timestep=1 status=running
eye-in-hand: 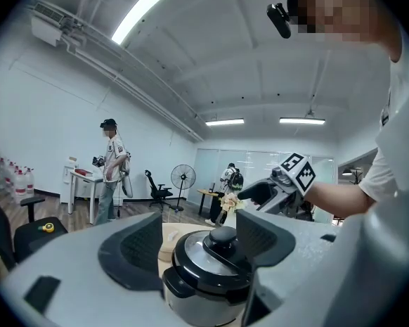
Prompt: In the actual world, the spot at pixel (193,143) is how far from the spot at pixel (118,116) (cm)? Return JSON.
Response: {"estimate_cm": 320}

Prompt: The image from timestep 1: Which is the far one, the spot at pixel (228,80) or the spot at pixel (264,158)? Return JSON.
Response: {"estimate": "spot at pixel (264,158)"}

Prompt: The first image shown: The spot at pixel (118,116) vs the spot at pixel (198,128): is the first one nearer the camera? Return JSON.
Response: {"estimate": true}

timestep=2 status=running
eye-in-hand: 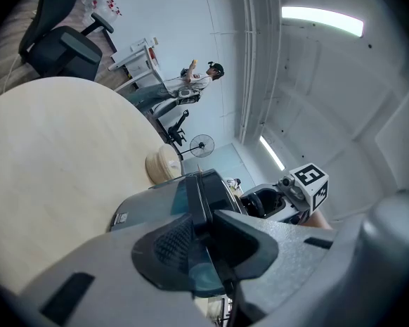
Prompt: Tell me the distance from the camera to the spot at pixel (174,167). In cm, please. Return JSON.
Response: {"estimate_cm": 45}

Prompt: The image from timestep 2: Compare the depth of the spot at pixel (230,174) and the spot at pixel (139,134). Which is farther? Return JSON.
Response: {"estimate": "spot at pixel (230,174)"}

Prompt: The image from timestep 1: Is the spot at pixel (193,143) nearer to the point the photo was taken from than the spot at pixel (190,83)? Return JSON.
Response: {"estimate": false}

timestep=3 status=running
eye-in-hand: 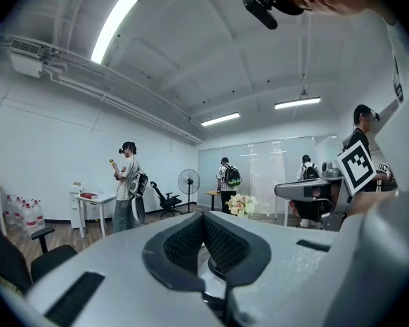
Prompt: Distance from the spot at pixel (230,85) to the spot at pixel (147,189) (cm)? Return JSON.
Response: {"estimate_cm": 399}

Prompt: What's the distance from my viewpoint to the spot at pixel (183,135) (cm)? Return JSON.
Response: {"estimate_cm": 394}

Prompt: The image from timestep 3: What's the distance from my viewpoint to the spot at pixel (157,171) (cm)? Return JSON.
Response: {"estimate_cm": 321}

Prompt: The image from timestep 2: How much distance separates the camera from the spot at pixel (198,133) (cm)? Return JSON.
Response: {"estimate_cm": 386}

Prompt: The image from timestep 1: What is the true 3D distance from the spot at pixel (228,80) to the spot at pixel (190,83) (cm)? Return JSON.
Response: {"estimate_cm": 121}

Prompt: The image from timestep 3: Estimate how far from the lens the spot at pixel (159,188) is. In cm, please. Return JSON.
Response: {"estimate_cm": 322}

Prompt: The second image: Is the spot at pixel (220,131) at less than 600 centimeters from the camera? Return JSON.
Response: {"estimate": true}

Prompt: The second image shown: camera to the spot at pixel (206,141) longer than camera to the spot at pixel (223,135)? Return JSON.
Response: {"estimate": false}

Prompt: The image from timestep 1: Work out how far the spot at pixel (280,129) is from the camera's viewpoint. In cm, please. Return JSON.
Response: {"estimate_cm": 340}

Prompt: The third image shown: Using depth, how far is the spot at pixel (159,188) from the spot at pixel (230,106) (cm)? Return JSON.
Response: {"estimate_cm": 375}

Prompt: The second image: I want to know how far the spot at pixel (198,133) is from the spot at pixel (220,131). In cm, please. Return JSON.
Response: {"estimate_cm": 93}

